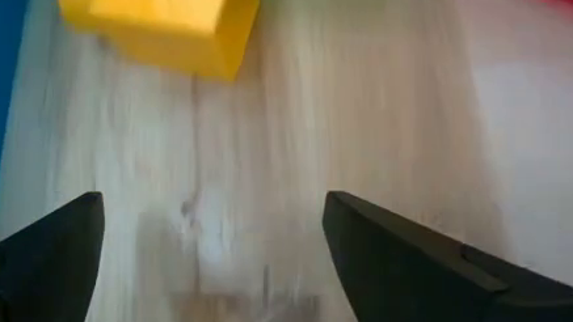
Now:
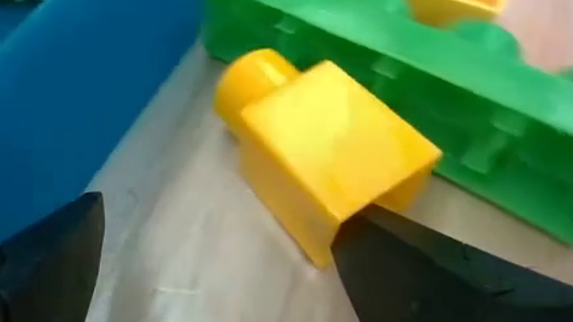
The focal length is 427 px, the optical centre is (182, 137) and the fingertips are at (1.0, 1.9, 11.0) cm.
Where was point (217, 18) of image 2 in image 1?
out of view
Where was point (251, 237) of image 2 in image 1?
[150, 98]
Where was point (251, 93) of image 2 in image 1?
out of view
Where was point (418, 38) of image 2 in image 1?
out of view
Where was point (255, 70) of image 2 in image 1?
out of view
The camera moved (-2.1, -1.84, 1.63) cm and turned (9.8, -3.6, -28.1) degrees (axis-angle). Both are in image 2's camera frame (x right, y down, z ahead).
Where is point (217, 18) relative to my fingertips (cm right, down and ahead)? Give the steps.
Same point in image 1: out of view, so can't triangulate
Depth ≈ 14.7 cm
Right of the camera = (x − centre x) × depth / focal length = (217 − 182) × 14.7 / 427 = 1.2 cm
Down from the camera = (y − centre y) × depth / focal length = (18 − 137) × 14.7 / 427 = -4.1 cm
Offset = (right, down, depth) − fingertips = (1.2, -4.1, 14.7) − (1.0, 1.9, 11.0) = (0.2, -6.0, 3.7) cm
Would closing now pinch that exact spot? no
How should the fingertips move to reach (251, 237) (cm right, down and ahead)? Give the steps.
Same point in image 1: (150, 98)
Lens distortion: small
With the camera's turn undone = (150, 98) rotated by (-9.8, 3.6, 28.1) degrees = (180, 164)
Shift in y = 164 − 237 = -73 px
Pixels from centre = 164 − 137 = 27 px
Depth = (focal length × move down − pixels from centre × move ahead) / shift = (427 × (-1.84) − 27 × 1.63) / (-73) = (-785.68 − 44.01) / (-73) = -829.69 / (-73) = 11.4 cm
Right of the camera = (x − centre x) × depth / focal length = (251 − 182) × 11.4 / 427 = 1.8 cm
Down from the camera = (y − centre y) × depth / focal length = (237 − 137) × 11.4 / 427 = 2.7 cm
Offset = (right, down, depth) − fingertips = (1.8, 2.7, 11.4) − (1.0, 1.9, 11.0) = (0.8, 0.8, 0.4) cm
Would closing now pinch that exact spot? yes
